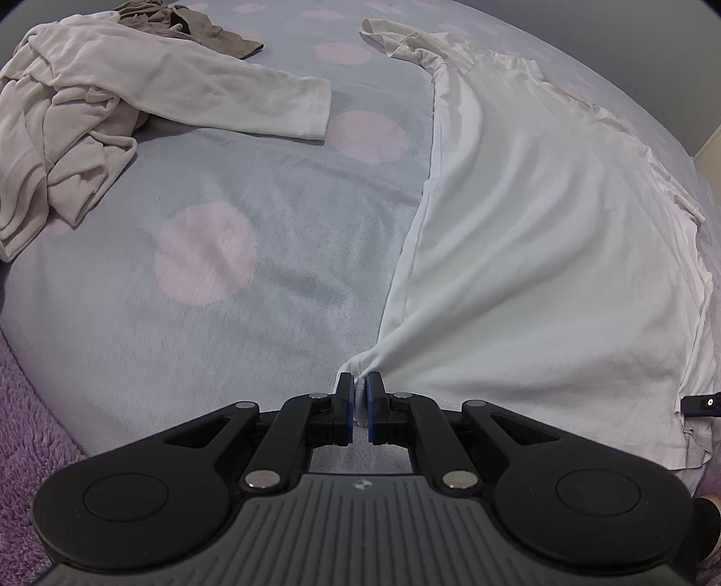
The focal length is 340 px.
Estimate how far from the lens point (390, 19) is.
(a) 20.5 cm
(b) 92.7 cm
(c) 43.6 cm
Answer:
c
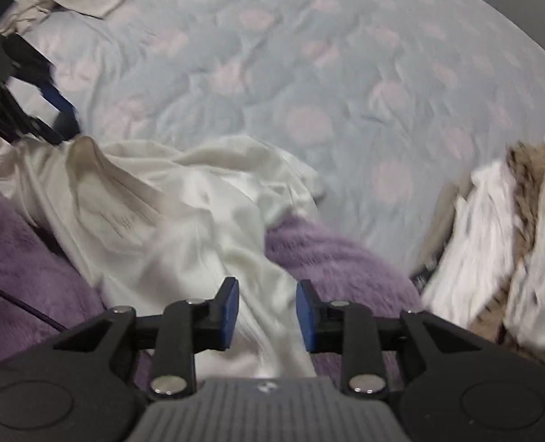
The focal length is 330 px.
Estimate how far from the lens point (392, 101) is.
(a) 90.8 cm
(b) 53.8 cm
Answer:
b
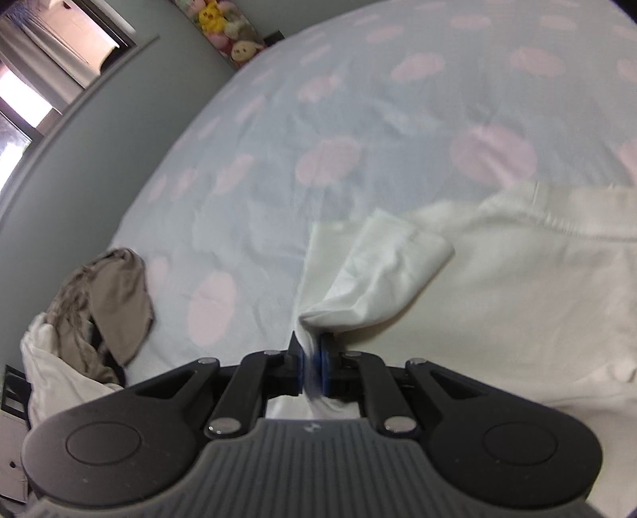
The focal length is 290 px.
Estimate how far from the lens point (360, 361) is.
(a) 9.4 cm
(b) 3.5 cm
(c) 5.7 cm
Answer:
a
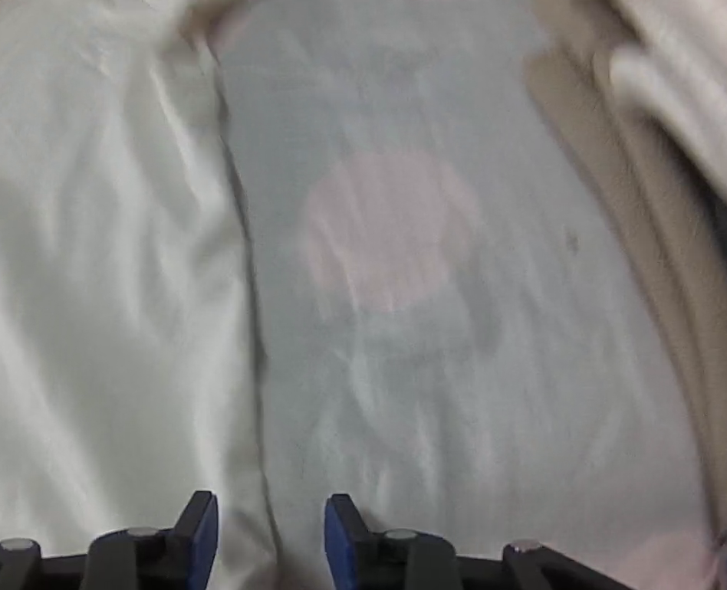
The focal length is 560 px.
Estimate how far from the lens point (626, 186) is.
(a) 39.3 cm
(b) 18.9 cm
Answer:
b
